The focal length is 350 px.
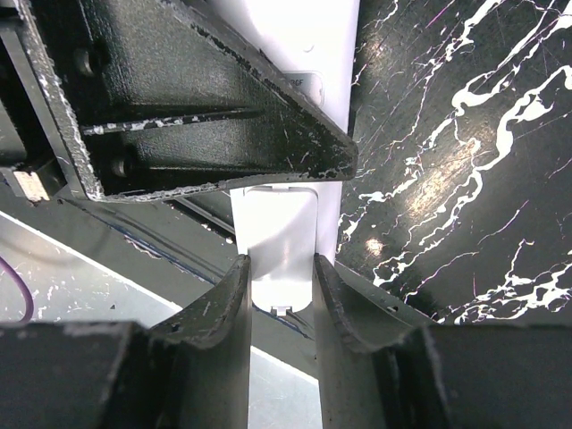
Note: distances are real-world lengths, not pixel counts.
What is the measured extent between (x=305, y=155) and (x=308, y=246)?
0.043 m

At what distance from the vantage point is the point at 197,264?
37.3cm

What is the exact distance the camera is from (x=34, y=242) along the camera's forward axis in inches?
15.32

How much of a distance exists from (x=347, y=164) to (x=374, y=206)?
0.208 metres

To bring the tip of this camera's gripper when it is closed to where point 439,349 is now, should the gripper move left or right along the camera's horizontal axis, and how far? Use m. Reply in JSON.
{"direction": "right", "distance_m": 0.016}

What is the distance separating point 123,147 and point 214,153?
2.8 centimetres

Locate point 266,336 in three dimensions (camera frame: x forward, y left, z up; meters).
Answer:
(0.412, 0.027, -0.139)

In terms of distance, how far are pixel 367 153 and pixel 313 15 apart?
0.202 meters

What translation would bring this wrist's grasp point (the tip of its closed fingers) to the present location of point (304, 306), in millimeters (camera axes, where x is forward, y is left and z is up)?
(8, -8, -20)

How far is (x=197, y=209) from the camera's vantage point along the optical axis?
0.343 metres

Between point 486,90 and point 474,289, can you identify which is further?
point 474,289

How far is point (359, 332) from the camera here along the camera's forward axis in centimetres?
7.0

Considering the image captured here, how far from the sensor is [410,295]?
1.168ft

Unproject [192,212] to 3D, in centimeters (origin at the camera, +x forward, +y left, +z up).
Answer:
(34.4, 9.5, 0.6)

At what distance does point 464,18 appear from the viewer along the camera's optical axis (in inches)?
9.12

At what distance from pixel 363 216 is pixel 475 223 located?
0.098 m

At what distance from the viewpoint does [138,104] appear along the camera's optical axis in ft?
0.334

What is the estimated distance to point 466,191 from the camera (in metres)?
0.292

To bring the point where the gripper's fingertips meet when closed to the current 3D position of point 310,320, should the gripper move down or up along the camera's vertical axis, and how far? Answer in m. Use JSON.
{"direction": "down", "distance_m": 0.094}

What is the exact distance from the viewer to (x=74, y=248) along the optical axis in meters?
0.383

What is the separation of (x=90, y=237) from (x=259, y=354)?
9.33 inches

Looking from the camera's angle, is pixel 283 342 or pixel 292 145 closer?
pixel 292 145

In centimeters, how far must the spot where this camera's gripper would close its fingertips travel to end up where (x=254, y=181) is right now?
4.8

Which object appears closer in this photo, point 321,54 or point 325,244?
point 321,54

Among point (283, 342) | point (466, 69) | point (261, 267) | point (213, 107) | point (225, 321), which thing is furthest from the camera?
point (283, 342)

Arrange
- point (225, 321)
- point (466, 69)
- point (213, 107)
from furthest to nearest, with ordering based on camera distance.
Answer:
point (466, 69)
point (213, 107)
point (225, 321)

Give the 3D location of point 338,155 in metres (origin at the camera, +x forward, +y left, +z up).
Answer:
(0.110, -0.015, 0.020)
